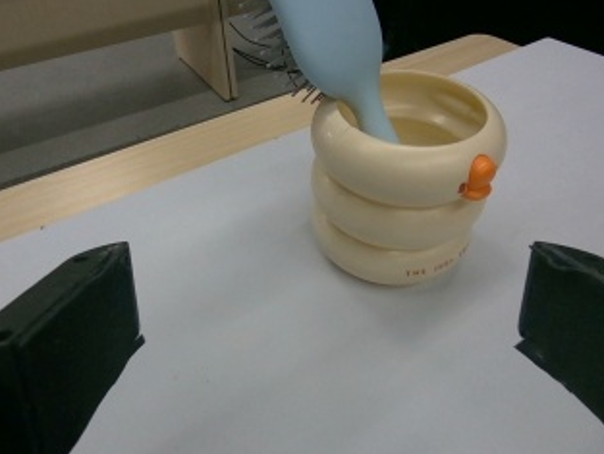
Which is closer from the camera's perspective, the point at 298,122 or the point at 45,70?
the point at 298,122

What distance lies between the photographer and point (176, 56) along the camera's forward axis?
7.260 ft

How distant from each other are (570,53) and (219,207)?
488 mm

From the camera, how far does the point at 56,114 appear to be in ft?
5.892

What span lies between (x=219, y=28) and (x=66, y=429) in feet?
5.806

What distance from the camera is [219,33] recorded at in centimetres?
163.5

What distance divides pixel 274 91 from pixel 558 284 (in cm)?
191.1

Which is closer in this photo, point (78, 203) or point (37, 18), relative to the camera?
point (78, 203)

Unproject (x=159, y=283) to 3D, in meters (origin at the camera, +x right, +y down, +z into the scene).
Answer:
(-0.092, 0.036, 0.267)

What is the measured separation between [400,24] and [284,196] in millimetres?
1228

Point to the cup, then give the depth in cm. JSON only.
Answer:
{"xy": [408, 190], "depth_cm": 19.9}

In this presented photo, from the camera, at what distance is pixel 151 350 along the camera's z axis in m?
0.232

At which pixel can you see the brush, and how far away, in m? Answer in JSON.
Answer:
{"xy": [334, 45], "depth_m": 0.208}

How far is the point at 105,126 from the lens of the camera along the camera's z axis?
1725 millimetres

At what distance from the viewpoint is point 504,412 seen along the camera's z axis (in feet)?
0.688

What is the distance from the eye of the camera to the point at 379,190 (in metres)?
0.206

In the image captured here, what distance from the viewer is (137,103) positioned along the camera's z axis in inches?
73.38

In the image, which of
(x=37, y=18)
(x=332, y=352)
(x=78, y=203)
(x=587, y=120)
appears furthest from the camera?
(x=37, y=18)

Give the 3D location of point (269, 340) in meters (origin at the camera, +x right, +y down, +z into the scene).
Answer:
(-0.019, 0.065, 0.238)
